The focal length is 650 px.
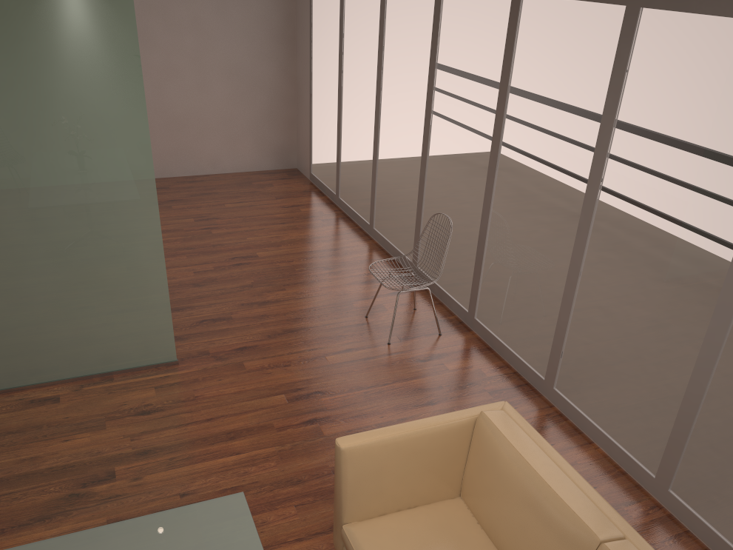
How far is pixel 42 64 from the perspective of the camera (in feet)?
11.7

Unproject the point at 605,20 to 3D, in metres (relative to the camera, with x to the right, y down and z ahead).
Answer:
(1.26, -1.33, 3.58)

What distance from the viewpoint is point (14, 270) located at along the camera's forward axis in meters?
3.92

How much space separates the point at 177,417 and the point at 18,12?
7.77ft

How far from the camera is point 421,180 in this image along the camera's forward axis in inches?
225

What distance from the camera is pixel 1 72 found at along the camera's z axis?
352cm

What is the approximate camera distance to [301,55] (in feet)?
27.4

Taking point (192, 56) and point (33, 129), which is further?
point (192, 56)

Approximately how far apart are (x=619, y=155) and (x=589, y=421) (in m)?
1.59

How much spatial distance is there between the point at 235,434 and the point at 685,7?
10.6 feet

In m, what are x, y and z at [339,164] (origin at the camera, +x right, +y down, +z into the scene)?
(-0.30, -1.24, 7.54)

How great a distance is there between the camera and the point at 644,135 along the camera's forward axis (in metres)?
3.40

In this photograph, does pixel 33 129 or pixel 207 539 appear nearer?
pixel 207 539

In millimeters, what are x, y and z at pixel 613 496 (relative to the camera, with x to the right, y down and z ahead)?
(1384, 1237, 3569)

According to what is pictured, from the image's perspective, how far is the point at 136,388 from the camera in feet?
14.1

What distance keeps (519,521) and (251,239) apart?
4.77 m

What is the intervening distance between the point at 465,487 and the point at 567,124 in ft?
7.30

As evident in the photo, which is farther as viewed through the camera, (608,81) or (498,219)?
(498,219)

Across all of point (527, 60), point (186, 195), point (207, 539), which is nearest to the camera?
point (207, 539)

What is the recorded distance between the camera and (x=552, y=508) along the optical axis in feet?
7.84

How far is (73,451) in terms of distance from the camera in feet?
12.1

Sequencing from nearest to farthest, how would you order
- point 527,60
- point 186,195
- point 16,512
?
point 16,512 → point 527,60 → point 186,195

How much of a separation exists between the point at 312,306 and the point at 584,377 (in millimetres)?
2347
